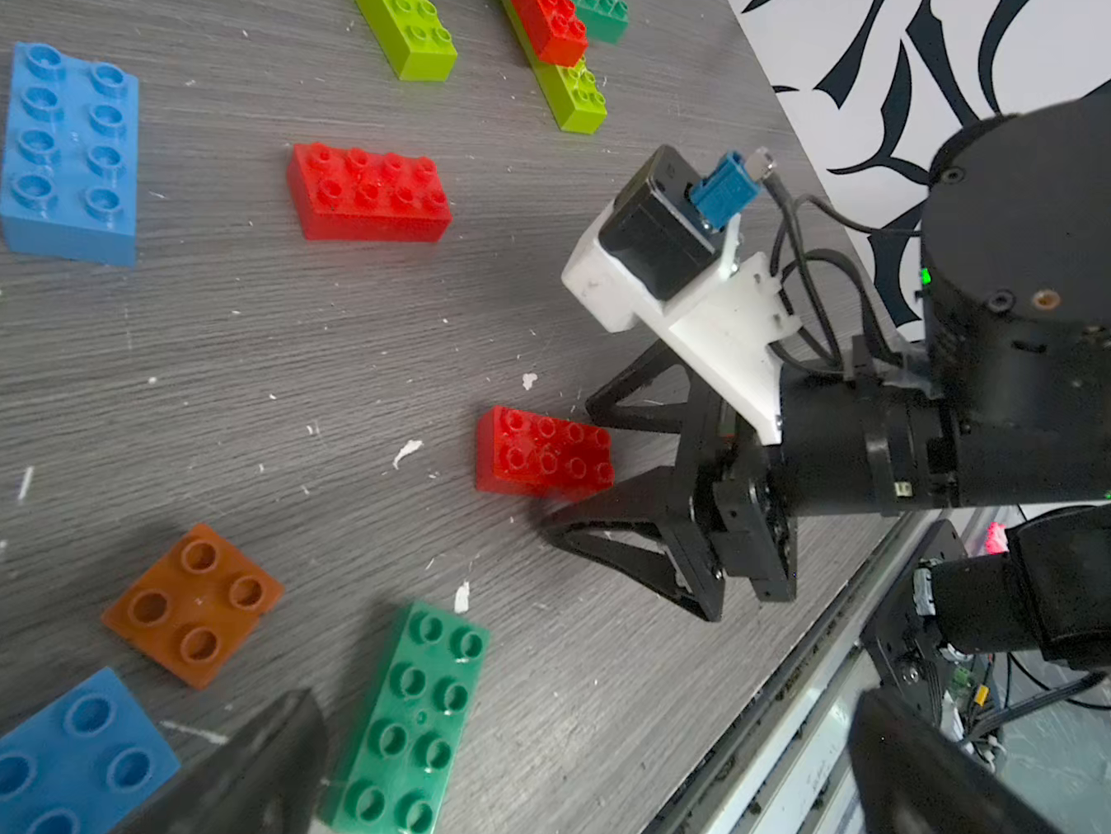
**Question:** In comparison with the orange square brick at pixel (191,610), is the green brick at pixel (389,782) positioned left or right in the photo?
**Answer:** right

**Question:** which way does the green brick at pixel (389,782) need to move to get to the blue brick at pixel (70,153)? left or right?
**Answer:** left

**Question:** Is the orange square brick at pixel (191,610) over 5 centimeters across? True or false?
**Answer:** false

**Question:** When the orange square brick at pixel (191,610) is moved to the green brick at pixel (389,782), is the motion up or down in the image?
**Answer:** down

**Question:** Judging by the image, which way, down or up, should the blue brick at pixel (70,153) go to reach the green brick at pixel (389,782)?
**Answer:** down

